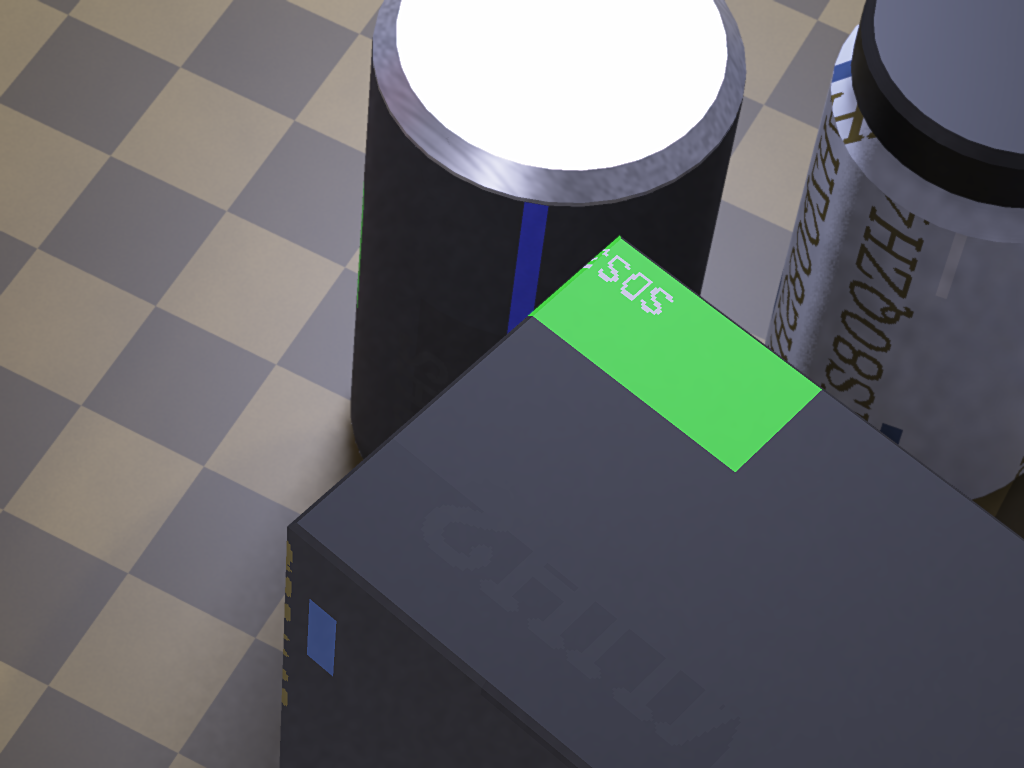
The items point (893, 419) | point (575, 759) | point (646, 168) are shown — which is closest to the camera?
point (575, 759)

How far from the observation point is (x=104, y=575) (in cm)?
61.5

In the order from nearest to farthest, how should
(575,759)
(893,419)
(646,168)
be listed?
(575,759)
(646,168)
(893,419)

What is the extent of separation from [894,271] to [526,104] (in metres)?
0.085

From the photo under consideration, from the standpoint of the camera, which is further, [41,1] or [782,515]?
[41,1]

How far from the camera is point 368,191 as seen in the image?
0.566 metres

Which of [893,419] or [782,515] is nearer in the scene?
[782,515]

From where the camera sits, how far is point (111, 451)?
631 millimetres

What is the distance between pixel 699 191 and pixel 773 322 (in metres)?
0.096

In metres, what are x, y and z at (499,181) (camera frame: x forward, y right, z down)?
(0.527, -0.002, -0.034)

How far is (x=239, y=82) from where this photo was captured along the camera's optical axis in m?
0.688

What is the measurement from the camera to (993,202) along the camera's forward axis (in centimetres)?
55.3

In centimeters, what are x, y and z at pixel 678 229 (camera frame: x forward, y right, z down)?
(54.7, 2.9, -2.7)

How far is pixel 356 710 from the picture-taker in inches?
15.40

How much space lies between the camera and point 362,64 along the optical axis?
2.274ft

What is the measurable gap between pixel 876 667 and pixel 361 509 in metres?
0.064

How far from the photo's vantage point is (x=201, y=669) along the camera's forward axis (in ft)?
1.983

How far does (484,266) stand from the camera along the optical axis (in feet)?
1.788

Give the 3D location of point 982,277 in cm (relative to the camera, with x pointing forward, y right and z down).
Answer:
(56.7, 8.6, -1.9)

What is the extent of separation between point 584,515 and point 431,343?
0.201m

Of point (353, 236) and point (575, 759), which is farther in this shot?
point (353, 236)

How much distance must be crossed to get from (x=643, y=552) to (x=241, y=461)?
270 millimetres

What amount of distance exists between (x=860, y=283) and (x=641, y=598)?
22.6 centimetres
